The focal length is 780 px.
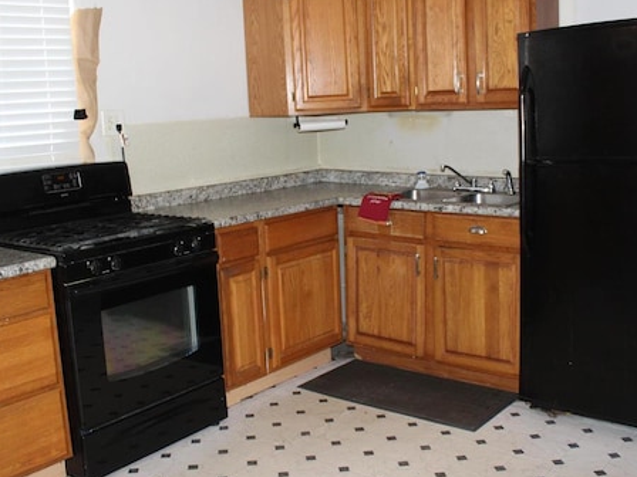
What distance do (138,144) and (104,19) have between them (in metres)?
0.63

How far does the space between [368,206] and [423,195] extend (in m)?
0.49

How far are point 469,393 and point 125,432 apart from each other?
1638 mm

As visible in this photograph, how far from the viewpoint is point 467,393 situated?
12.5 feet

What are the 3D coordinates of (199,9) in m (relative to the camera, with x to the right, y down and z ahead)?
(-0.65, -1.25, 4.24)

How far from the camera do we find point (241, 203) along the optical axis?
4.13 meters

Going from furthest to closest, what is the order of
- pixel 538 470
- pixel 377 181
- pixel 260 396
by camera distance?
pixel 377 181
pixel 260 396
pixel 538 470

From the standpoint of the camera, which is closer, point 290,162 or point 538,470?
point 538,470

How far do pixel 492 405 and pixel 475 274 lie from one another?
618 mm

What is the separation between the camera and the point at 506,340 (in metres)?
3.72

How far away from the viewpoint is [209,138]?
4.37 meters

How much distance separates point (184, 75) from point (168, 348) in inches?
62.0

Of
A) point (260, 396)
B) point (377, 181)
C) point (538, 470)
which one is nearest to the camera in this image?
point (538, 470)

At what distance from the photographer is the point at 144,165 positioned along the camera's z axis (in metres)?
4.03

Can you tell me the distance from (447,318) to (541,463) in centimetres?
97

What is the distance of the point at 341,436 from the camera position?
3436 millimetres

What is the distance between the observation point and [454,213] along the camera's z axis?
148 inches

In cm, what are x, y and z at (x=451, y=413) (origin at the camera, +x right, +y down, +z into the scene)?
(61, 81, 360)

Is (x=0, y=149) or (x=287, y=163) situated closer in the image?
(x=0, y=149)

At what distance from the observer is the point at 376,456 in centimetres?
323

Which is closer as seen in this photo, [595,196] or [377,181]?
[595,196]

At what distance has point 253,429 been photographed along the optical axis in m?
3.56

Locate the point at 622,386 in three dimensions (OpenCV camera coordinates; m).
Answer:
(1.26, 0.62, 3.25)
